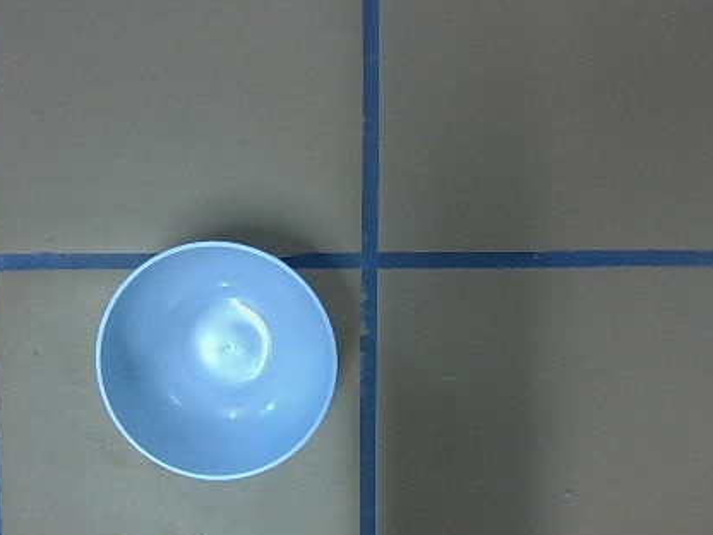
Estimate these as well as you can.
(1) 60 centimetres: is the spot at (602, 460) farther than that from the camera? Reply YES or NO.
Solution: NO
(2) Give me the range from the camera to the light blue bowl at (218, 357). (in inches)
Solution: It's 19.5 inches away.
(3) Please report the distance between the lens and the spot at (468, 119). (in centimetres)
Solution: The depth is 49.2 centimetres.
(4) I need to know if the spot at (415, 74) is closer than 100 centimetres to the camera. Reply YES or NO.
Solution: YES
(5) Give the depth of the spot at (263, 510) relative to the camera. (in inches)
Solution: It's roughly 20.0 inches from the lens.
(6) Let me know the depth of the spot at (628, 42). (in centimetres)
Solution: Looks like 49.1 centimetres.
